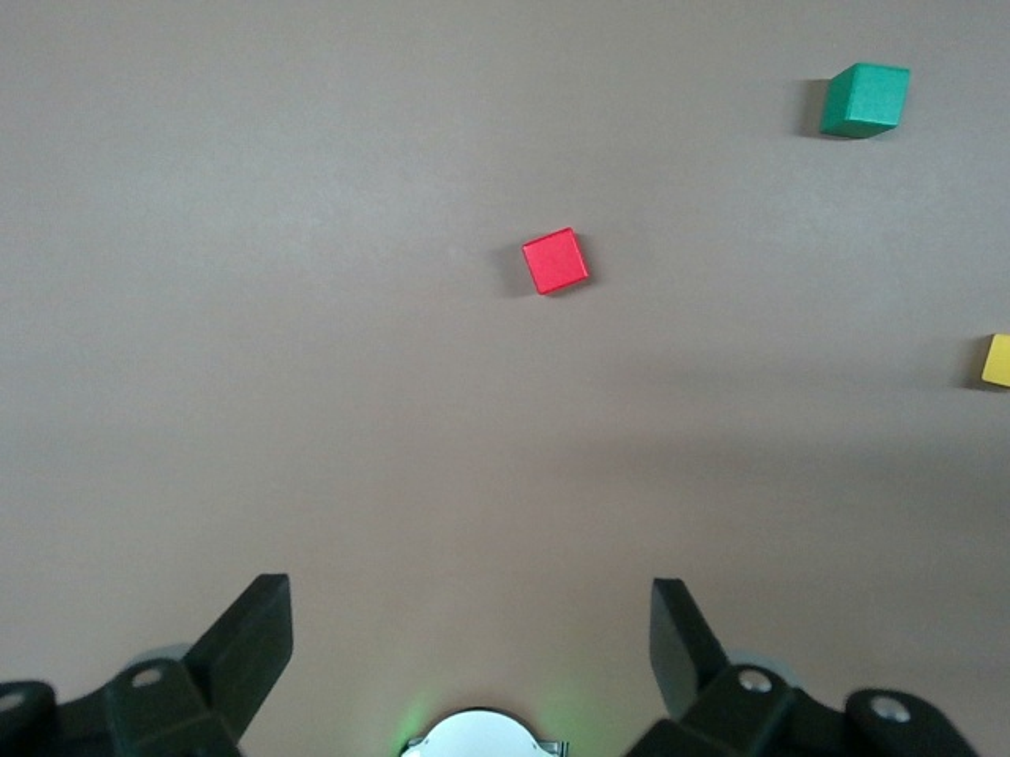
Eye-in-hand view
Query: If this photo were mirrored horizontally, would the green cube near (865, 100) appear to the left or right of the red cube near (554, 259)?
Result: Left.
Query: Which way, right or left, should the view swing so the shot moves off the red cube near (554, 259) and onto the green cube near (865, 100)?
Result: Right.
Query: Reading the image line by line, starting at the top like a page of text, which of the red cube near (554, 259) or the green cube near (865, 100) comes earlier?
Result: The green cube.
